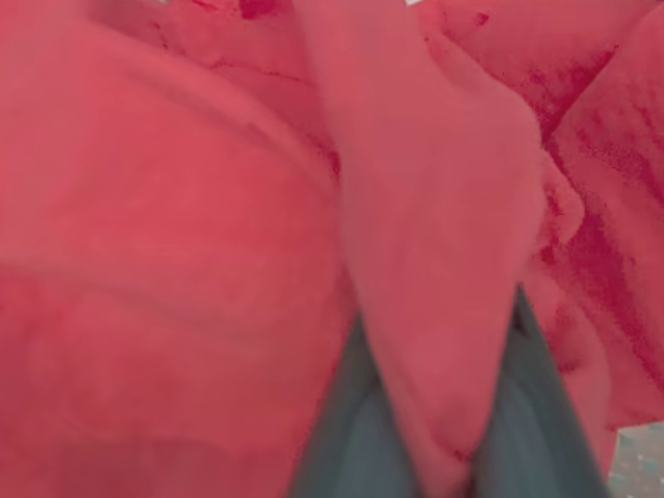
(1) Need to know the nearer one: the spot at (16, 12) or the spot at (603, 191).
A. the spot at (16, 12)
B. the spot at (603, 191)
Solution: A
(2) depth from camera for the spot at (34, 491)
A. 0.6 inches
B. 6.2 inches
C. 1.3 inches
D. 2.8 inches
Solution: B
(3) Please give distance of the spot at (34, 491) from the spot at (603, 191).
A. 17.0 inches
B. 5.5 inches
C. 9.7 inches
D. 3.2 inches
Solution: B
